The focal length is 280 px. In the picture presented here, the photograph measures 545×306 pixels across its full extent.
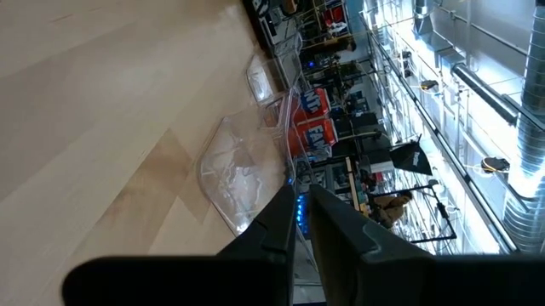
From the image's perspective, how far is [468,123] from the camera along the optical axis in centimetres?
351.6

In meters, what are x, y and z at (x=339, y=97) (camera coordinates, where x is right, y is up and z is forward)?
(1.002, 0.804, 3.973)

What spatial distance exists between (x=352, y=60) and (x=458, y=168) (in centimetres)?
208.3

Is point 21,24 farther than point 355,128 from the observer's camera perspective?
No

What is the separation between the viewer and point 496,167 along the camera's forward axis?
10.185ft

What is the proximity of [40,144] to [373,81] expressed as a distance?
14.489 feet

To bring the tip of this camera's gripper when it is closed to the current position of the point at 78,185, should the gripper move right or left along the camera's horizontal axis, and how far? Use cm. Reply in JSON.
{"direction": "left", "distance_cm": 13.0}

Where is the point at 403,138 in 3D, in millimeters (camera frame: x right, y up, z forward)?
(2024, 216, 4175)

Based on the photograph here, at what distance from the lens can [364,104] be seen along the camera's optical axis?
413.7 centimetres

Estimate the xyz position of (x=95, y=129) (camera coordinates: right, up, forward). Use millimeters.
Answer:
(-123, 17, 194)

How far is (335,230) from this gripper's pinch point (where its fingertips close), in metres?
0.032

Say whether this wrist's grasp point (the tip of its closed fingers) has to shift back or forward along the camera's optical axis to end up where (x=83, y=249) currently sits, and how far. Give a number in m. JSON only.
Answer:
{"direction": "forward", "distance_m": 0.056}

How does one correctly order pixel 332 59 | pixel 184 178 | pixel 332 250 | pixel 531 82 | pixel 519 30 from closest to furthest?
pixel 332 250
pixel 184 178
pixel 531 82
pixel 519 30
pixel 332 59

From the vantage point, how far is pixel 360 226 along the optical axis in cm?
7.3

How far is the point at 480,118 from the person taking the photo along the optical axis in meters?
3.333

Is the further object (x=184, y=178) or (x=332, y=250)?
(x=184, y=178)

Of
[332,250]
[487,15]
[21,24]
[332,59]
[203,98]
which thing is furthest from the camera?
[332,59]

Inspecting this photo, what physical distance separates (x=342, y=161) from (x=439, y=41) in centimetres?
231.1

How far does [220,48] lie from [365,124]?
3196 millimetres

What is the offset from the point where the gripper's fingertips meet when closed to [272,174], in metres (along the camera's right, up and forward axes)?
(-0.004, -0.024, 0.436)

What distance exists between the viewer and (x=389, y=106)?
4.135m

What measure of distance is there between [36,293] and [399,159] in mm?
3072

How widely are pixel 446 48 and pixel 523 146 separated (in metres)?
1.808

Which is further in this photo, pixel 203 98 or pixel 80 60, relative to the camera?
pixel 203 98

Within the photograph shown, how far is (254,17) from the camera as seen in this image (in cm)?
68.0

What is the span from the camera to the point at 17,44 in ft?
0.525

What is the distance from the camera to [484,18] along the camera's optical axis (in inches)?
124.43
